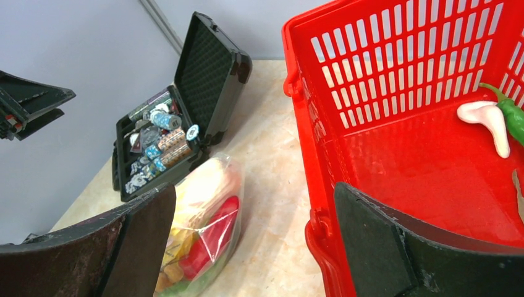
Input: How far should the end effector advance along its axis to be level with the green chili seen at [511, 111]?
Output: approximately 20.5 cm
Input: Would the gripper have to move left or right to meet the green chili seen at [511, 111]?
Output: right
